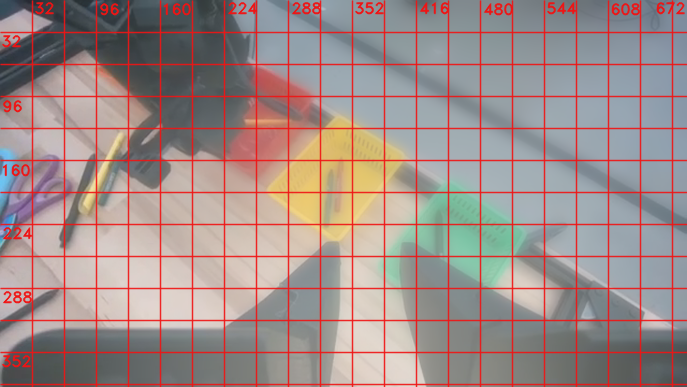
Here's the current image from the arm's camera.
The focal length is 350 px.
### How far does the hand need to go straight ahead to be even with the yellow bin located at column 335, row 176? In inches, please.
15.2 inches

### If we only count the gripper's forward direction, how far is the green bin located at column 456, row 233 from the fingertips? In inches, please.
12.8 inches

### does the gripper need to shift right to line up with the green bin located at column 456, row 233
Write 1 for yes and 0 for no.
1

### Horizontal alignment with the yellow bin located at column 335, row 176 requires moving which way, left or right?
left

